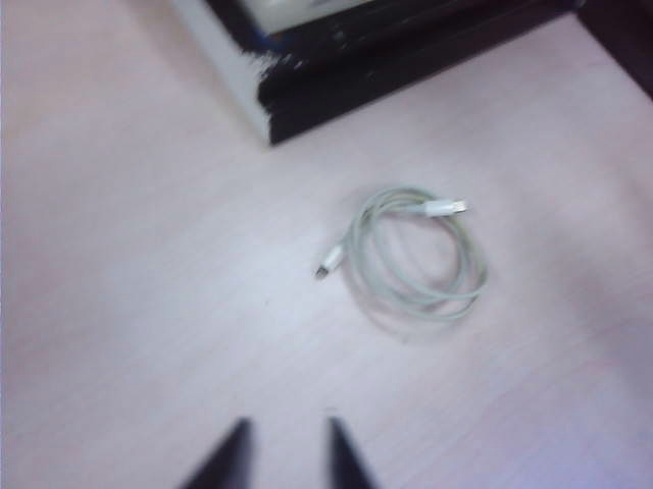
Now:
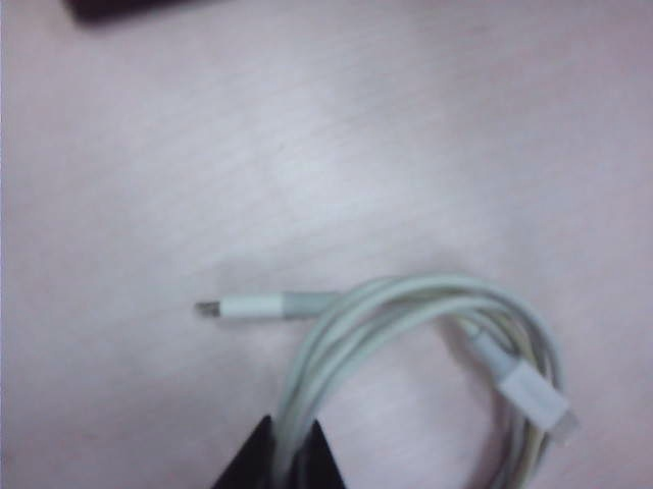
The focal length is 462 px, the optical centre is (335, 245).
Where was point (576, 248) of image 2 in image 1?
[486, 200]
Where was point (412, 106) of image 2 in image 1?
[401, 152]
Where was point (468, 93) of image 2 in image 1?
[423, 144]
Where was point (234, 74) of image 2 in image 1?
[330, 149]
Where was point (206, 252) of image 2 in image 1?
[331, 214]
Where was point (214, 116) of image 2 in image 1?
[325, 164]
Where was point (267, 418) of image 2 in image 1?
on the gripper
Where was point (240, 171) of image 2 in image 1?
[338, 183]
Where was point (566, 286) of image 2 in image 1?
[485, 216]
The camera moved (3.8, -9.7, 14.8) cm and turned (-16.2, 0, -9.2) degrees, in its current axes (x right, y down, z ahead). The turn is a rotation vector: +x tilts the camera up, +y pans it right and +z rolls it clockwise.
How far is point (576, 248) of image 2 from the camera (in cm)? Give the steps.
Match in image 1: (486, 200)
Lens distortion: small
With the camera's turn undone = (486, 200) rotated by (16.2, 0, 9.2) degrees = (512, 89)
Parallax in y = 89 − 248 = -159 px
Pixels from centre = 89 − 245 = -156 px
Depth = (focal length × move down − pixels from centre × move ahead) / parallax = (462 × (-9.7) − (-156) × 14.8) / (-159) = (-4481.4 − (-2308.8)) / (-159) = -2172.6 / (-159) = 13.7 cm
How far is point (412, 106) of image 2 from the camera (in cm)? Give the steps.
Match in image 1: (401, 152)
Lens distortion: small
With the camera's turn undone = (401, 152) rotated by (16.2, 0, 9.2) degrees = (434, 18)
Parallax in y = 18 − 106 = -88 px
Pixels from centre = 18 − 245 = -227 px
Depth = (focal length × move down − pixels from centre × move ahead) / parallax = (462 × (-9.7) − (-227) × 14.8) / (-88) = (-4481.4 − (-3359.6)) / (-88) = -1121.8 / (-88) = 12.7 cm
